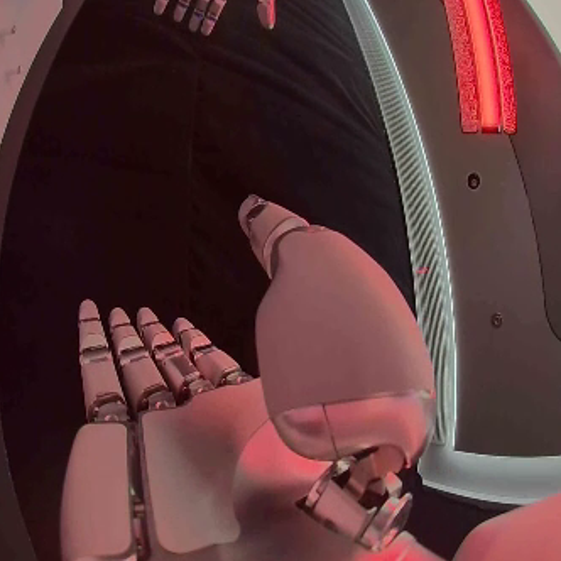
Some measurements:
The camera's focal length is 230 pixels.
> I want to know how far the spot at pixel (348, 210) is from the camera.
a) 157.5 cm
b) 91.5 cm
b)
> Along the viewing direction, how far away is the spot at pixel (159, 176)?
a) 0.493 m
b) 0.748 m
a)
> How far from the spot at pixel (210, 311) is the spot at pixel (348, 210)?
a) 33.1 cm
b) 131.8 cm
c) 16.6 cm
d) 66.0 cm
d)
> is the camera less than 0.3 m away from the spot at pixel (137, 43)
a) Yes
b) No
b)
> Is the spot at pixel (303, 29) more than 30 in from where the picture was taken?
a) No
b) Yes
b)
